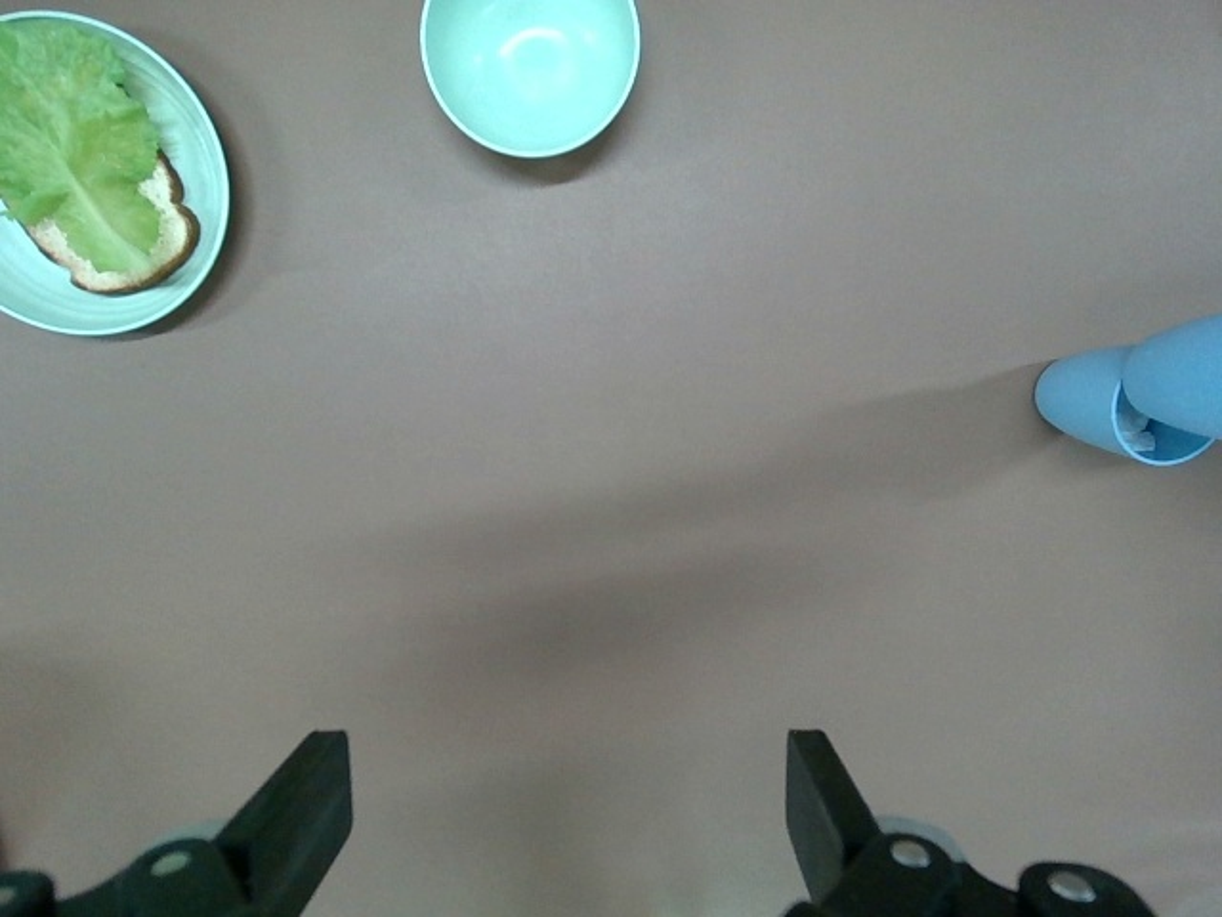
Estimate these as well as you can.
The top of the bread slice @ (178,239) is 0.8 in above the table.
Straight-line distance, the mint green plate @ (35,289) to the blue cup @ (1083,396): 28.4 in.
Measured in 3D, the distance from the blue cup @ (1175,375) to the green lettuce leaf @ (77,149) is 26.8 in.
